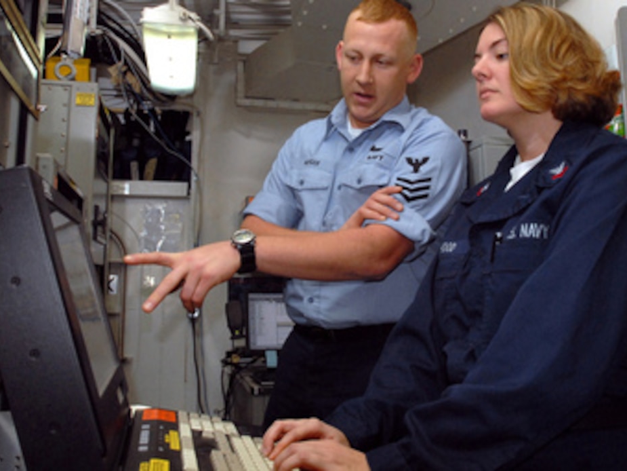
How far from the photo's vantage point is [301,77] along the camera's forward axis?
350 cm

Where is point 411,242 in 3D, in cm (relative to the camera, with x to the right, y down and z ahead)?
(22, 2, 125)

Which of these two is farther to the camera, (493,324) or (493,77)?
(493,77)

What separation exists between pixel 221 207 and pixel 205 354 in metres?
1.01

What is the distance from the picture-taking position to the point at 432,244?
1.45 metres

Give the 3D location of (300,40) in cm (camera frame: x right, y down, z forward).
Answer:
(-7, -111, 309)

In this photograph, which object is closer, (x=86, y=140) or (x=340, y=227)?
(x=340, y=227)

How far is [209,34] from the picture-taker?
273cm

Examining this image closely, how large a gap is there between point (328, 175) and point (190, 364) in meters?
2.46

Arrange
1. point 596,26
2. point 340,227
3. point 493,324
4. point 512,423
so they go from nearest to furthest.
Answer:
point 512,423 → point 493,324 → point 340,227 → point 596,26

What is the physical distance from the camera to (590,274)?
0.78 metres

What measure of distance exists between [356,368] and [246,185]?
105 inches

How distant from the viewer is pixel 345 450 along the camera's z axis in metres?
0.77

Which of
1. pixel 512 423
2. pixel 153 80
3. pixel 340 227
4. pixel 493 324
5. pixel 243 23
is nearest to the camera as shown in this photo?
pixel 512 423

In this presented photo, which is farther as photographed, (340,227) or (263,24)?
(263,24)

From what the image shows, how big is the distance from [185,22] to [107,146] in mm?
834

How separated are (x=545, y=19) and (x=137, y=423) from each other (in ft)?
3.48

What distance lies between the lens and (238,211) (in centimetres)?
380

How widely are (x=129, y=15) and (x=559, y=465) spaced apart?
3.57 meters

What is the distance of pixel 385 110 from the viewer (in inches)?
60.4

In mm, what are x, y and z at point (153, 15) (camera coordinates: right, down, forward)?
(-765, -1052, 2580)

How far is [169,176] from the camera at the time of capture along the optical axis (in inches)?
145

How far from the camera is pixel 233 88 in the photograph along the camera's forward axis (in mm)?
3932
